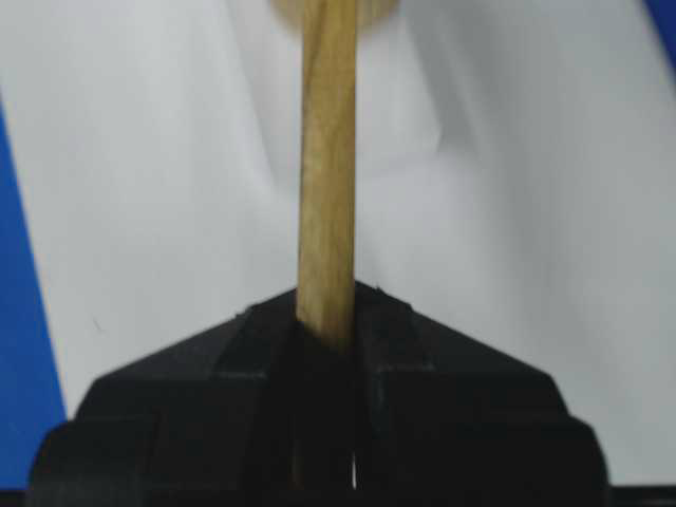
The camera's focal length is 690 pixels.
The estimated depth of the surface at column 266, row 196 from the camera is 23.4 cm.
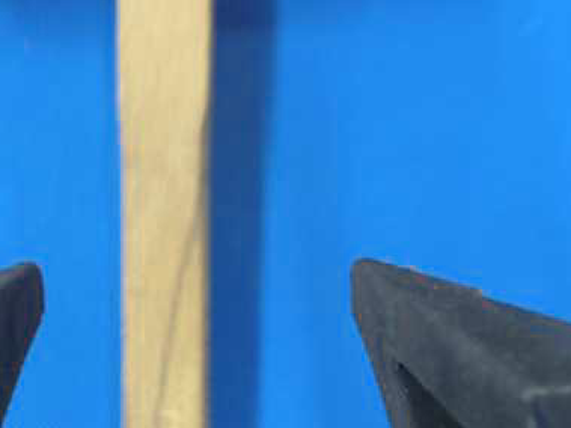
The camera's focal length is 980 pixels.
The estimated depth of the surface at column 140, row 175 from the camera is 22.6 cm.
